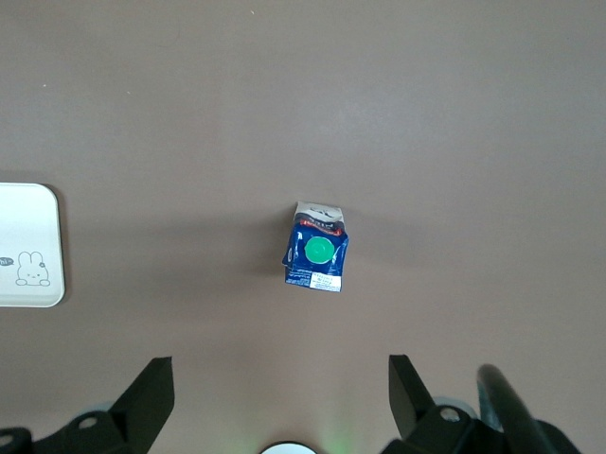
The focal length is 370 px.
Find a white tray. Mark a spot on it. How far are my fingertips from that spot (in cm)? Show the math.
Where the fingertips would meet: at (281, 361), depth ≈ 16.4 cm
White tray: at (30, 236), depth ≈ 62.8 cm
Ahead = object depth - fingertip depth = 62.8 - 16.4 = 46.4 cm
Right of the fingertips ≈ -46.4 cm
Down from the fingertips ≈ -4.5 cm
Straight-line distance = √(ahead² + right² + down²) = √(46.4² + (-46.4)² + (-4.5)²) = 65.8 cm
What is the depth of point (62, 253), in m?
0.640
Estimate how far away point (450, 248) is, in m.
0.653
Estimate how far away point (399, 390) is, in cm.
13.4
